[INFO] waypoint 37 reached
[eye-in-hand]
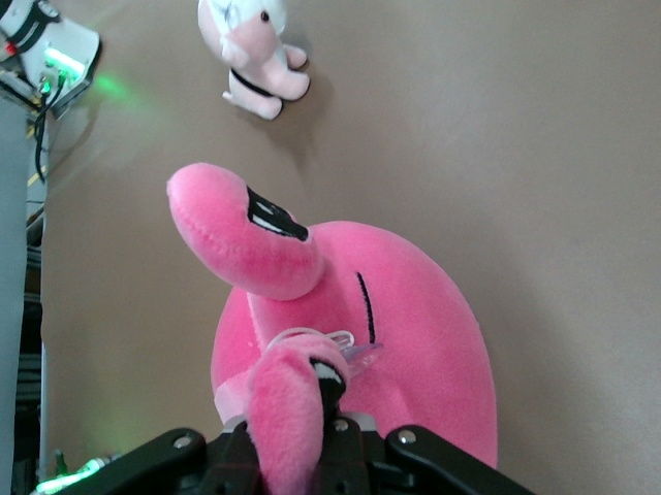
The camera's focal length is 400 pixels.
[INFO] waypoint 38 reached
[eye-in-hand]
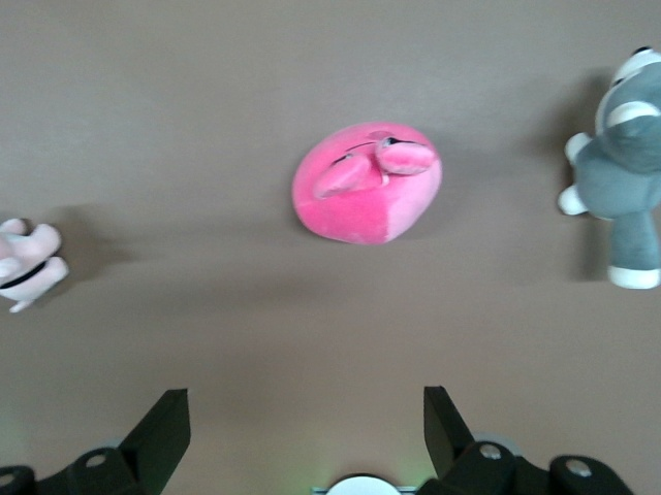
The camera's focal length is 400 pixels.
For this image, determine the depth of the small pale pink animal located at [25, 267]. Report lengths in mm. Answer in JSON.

{"estimate_mm": 561}

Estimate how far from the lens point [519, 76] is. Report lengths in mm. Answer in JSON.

{"estimate_mm": 536}

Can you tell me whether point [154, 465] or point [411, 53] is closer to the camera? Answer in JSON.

{"estimate": "point [154, 465]"}

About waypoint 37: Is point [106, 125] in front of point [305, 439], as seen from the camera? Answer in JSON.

{"estimate": false}

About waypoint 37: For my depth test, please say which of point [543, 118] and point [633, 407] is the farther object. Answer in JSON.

{"estimate": "point [543, 118]"}

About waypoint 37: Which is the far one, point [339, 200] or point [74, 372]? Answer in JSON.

{"estimate": "point [74, 372]"}

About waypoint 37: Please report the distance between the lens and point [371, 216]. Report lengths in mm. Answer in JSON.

{"estimate_mm": 477}

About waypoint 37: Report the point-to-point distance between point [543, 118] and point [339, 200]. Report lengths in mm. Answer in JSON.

{"estimate_mm": 241}

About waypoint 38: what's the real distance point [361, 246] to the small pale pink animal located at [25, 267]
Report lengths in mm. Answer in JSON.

{"estimate_mm": 482}

